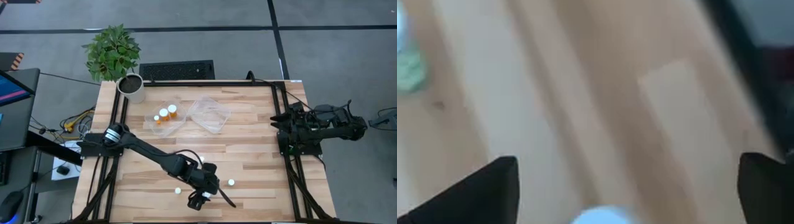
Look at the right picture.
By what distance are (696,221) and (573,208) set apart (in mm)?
64

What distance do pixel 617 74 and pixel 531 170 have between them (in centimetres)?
6.9

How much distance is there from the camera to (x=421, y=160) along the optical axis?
0.23 meters

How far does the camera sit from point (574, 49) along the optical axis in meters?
0.25

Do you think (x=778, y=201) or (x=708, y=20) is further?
(x=708, y=20)

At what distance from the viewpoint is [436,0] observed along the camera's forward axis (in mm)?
246

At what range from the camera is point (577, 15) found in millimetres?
258

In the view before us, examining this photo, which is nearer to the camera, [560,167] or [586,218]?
[586,218]

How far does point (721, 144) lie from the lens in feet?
0.83

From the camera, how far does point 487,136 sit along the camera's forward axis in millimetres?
233

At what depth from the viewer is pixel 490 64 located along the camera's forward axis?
242 millimetres

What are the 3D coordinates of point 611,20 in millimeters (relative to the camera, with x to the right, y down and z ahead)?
(9, -52, 260)

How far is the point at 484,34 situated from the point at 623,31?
0.08m

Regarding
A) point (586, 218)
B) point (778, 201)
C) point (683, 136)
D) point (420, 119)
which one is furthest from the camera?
point (683, 136)

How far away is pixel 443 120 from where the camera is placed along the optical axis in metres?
0.23

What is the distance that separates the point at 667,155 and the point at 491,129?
92 mm

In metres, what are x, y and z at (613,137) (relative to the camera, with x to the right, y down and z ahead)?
(0.009, 0.013, 0.244)

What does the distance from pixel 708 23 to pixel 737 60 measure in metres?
0.03

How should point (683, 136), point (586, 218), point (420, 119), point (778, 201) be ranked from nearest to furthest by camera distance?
1. point (778, 201)
2. point (586, 218)
3. point (420, 119)
4. point (683, 136)

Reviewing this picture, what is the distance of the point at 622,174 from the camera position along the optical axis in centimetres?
23.9

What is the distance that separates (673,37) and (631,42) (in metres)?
0.03

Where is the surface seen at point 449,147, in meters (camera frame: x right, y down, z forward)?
(-0.073, 0.018, 0.229)

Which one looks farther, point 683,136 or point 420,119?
point 683,136
